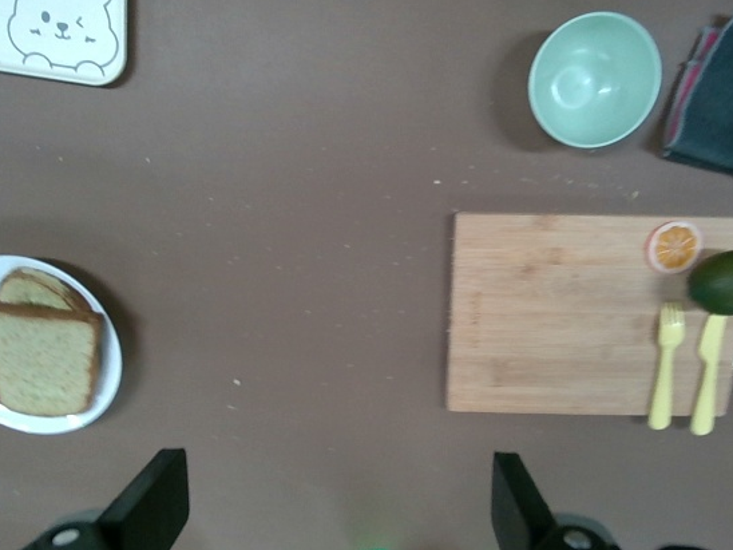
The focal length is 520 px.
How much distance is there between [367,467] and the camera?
0.67 meters

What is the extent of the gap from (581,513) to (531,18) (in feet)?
1.96

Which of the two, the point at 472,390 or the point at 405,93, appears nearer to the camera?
the point at 405,93

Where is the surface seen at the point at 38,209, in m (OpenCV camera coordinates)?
(-0.380, -0.076, 0.603)

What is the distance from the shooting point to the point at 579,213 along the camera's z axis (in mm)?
559

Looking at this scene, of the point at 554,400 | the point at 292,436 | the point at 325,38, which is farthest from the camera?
the point at 292,436

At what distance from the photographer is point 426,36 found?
0.53m

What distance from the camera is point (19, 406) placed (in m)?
0.61

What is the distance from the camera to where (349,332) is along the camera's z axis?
24.24 inches

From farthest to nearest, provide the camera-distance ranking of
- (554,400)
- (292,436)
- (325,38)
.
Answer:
1. (292,436)
2. (554,400)
3. (325,38)

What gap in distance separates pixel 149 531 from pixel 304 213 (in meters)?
0.47

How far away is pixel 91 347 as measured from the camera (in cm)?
58.8

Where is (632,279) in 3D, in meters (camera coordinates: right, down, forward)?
(0.292, 0.004, 0.559)

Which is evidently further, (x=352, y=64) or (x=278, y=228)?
(x=278, y=228)

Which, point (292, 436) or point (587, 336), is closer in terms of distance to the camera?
point (587, 336)

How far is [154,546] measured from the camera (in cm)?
13.0

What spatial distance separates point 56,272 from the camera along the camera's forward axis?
0.59 metres

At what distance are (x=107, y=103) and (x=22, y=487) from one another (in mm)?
532

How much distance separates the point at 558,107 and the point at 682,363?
326mm

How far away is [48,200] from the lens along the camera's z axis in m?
0.60

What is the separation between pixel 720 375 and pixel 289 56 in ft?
1.96

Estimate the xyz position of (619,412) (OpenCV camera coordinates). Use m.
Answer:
(0.302, 0.164, 0.605)

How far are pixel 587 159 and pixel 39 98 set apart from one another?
598 mm
